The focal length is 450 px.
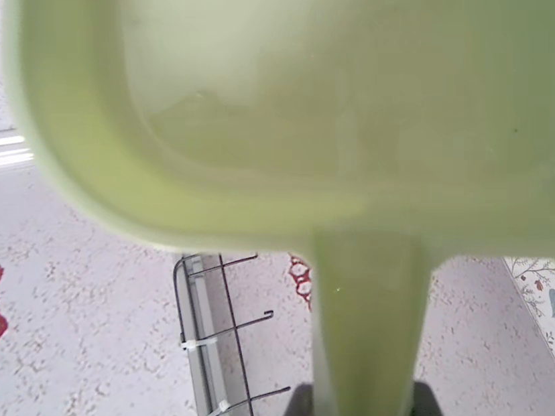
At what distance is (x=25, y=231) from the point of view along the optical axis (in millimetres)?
597

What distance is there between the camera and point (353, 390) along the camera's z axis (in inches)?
3.17

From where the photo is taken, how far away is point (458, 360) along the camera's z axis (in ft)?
1.80

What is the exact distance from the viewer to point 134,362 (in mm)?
539

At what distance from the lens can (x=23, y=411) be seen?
0.52 metres

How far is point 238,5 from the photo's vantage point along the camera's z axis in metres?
0.09

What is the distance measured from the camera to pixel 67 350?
544 millimetres

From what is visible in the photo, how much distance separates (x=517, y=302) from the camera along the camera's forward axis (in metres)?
0.58
